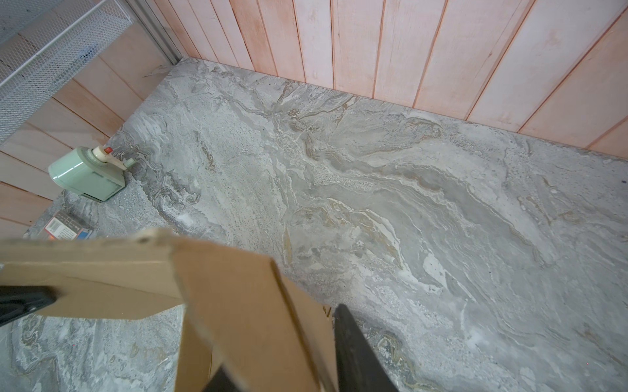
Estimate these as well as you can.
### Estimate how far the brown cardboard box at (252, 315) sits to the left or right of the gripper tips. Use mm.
Left: 13mm.

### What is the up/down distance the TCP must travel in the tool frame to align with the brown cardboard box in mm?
Up: 29mm.

